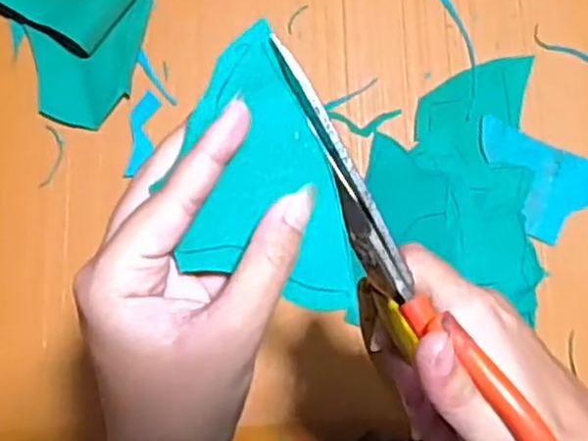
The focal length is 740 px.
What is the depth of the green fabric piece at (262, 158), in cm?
25.9
